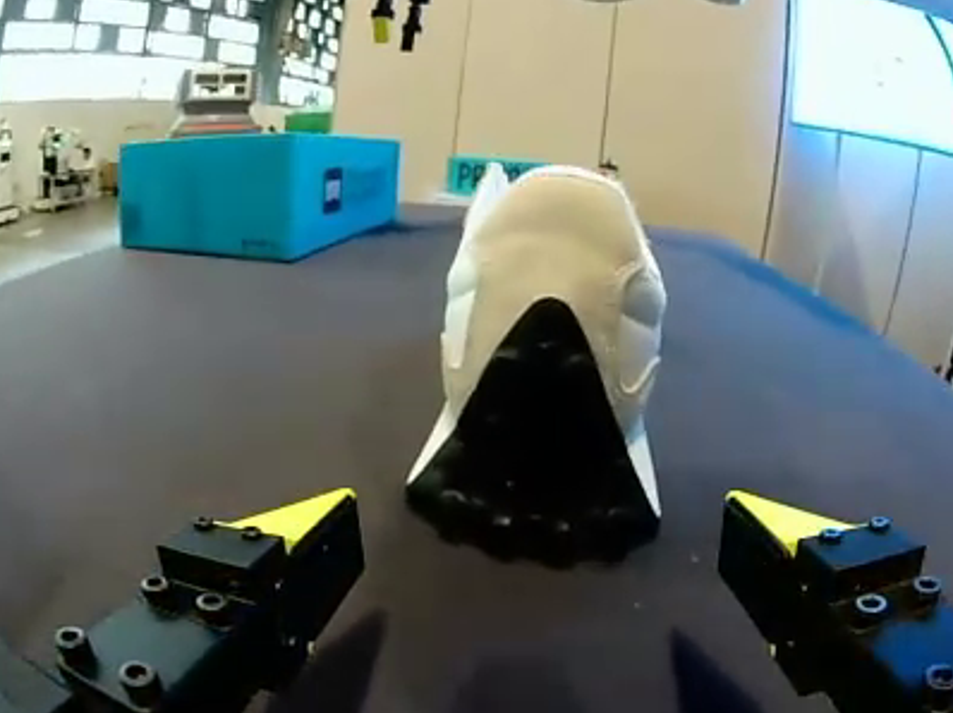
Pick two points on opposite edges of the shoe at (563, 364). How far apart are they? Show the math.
True size ≈ 7.0 cm
Endpoints: (442, 362), (657, 367)
Size in pixels = √((657 - 442)² + (367 - 362)²) = 215 px
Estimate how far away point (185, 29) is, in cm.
452.8
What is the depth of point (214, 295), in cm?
37.4
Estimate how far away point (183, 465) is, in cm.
16.5
